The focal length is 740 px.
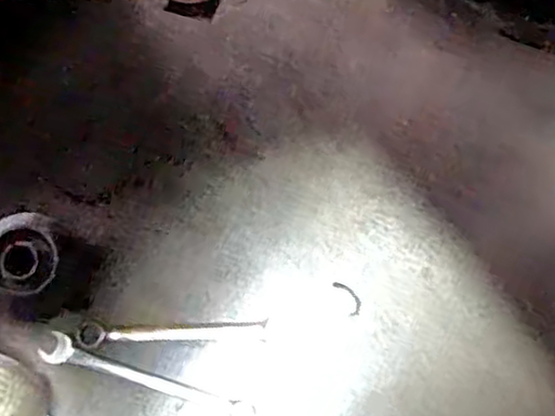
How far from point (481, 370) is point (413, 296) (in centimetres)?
8.1

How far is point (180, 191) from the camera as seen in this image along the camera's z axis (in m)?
0.638

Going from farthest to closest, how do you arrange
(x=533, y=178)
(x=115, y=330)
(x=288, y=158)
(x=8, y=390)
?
1. (x=533, y=178)
2. (x=288, y=158)
3. (x=115, y=330)
4. (x=8, y=390)

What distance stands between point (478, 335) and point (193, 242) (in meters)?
0.249

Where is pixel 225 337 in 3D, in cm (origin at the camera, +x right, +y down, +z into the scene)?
(-4.3, 10.6, 60.4)

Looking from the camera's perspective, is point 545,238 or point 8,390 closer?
point 8,390

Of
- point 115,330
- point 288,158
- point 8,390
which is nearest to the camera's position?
point 8,390

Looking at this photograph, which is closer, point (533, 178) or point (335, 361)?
point (335, 361)

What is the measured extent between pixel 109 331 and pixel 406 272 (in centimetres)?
24.9

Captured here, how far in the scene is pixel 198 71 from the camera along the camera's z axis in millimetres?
652

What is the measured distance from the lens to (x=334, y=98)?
0.673 m

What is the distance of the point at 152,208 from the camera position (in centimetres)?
63.2

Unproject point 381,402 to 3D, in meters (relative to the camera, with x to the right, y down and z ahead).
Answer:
(0.083, 0.158, 0.613)

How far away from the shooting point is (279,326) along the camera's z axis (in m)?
0.609

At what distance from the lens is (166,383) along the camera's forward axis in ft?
1.944

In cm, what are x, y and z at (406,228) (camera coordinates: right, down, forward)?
(10.7, 1.7, 63.7)

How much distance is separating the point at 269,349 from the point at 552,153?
32.9 centimetres

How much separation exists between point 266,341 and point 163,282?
0.099m

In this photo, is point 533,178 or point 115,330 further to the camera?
point 533,178

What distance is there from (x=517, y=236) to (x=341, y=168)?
0.177 meters

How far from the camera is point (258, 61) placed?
664mm

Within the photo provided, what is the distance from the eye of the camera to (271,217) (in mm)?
634

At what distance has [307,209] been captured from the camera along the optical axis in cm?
63.5
